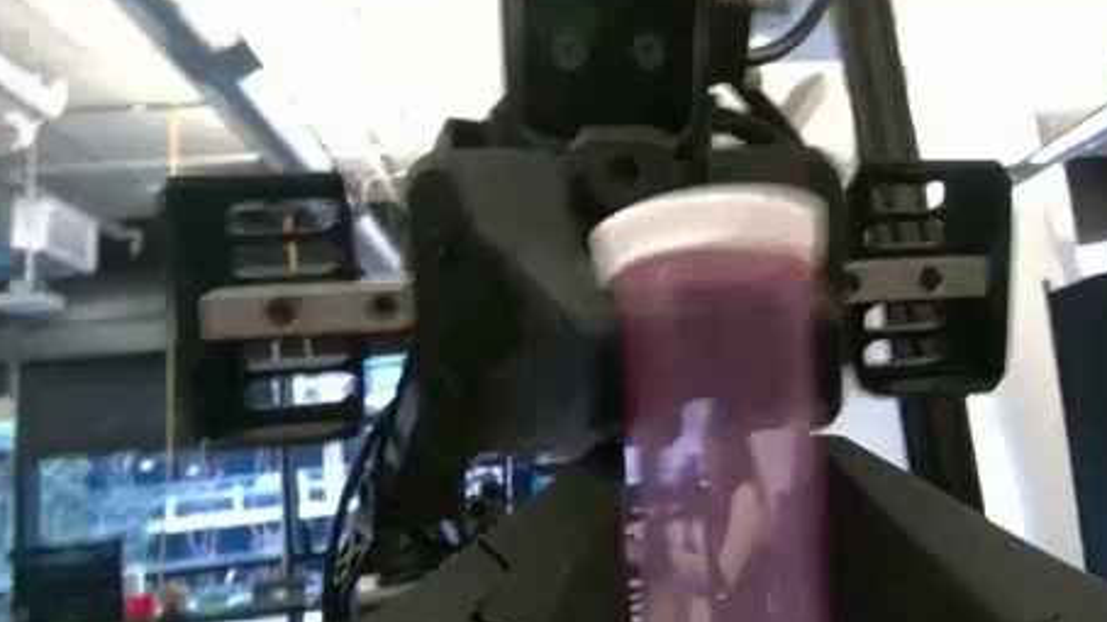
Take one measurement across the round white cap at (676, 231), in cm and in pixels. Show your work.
Actual span: about 2.9 cm
Edges: (588, 239), (826, 220)
Apparent span = sqrt((826 - 588)^2 + (239 - 220)^2) = 239 px
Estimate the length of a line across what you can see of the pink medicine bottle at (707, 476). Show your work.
Actual span: about 2.2 cm
Edges: (631, 478), (818, 475)
Apparent span = sqrt((818 - 631)^2 + (478 - 475)^2) = 187 px
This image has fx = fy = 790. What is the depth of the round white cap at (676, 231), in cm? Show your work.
Depth = focal length * actual span / apparent span = 790 * 2.9 / 239 = 9.6 cm
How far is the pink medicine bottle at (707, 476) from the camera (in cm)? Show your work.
Depth = focal length * actual span / apparent span = 790 * 2.2 / 187 = 9.3 cm
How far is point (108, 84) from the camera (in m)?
3.477
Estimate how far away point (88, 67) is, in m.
3.349
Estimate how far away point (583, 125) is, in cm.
19.0
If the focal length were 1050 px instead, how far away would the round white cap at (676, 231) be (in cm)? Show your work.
Depth = focal length * actual span / apparent span = 1050 * 2.9 / 239 = 12.7 cm
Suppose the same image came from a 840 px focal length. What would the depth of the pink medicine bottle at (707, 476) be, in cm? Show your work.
Depth = focal length * actual span / apparent span = 840 * 2.2 / 187 = 9.9 cm
